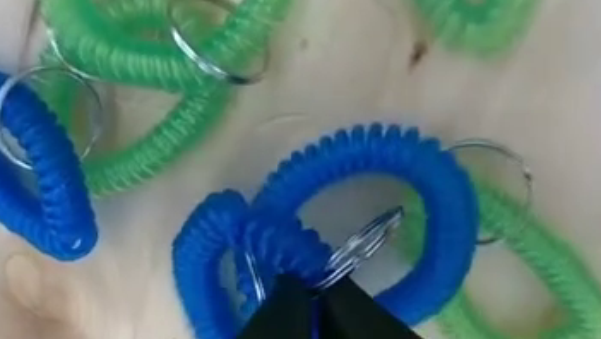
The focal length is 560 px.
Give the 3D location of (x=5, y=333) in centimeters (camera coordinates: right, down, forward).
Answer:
(-8.6, 4.8, 15.1)

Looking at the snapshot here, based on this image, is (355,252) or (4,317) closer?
(355,252)

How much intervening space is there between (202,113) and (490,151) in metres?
0.065

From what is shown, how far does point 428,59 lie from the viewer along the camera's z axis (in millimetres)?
124

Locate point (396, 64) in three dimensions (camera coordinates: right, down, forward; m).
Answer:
(0.020, -0.023, 0.124)

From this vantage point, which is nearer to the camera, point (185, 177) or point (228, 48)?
point (228, 48)

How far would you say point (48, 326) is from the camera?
14.9 cm

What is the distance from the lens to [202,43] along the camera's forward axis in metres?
0.115

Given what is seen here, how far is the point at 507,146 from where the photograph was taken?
130mm

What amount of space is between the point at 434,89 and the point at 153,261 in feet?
0.263

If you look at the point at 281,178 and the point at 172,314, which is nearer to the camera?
the point at 281,178

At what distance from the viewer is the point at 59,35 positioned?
11.5 cm

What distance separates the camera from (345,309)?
87 mm

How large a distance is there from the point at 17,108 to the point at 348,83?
2.85 inches

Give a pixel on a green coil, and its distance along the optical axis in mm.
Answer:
[547,310], 131 mm

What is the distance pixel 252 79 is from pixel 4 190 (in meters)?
0.065

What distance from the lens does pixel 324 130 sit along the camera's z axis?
0.426 feet

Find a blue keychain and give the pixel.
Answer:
(5,156)

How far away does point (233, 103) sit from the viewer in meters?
0.130
